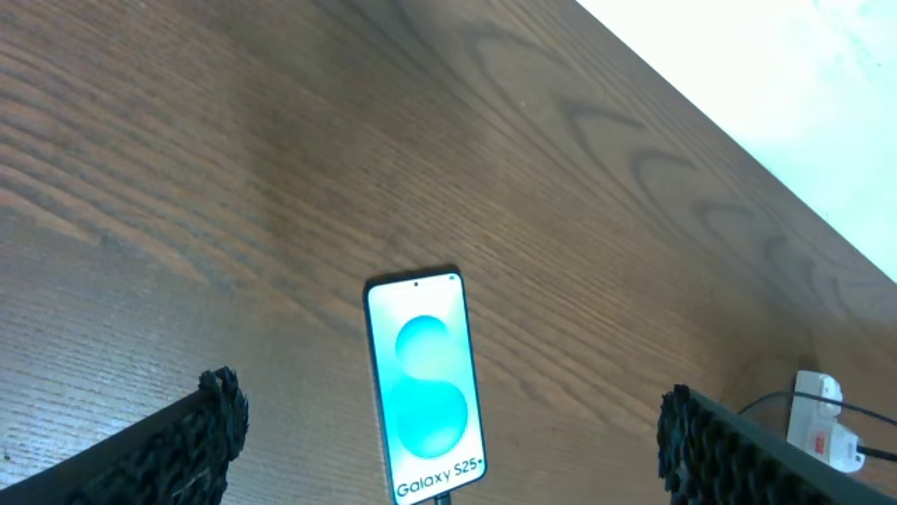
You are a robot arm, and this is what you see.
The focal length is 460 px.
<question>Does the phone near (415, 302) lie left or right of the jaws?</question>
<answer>left</answer>
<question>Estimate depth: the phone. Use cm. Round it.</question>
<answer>32 centimeters</answer>
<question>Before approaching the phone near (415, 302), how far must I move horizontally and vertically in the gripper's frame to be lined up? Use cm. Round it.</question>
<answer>left by 3 centimeters / down by 10 centimeters</answer>
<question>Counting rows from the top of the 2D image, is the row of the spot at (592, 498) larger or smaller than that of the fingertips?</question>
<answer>larger</answer>
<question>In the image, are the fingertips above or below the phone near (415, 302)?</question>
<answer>below</answer>
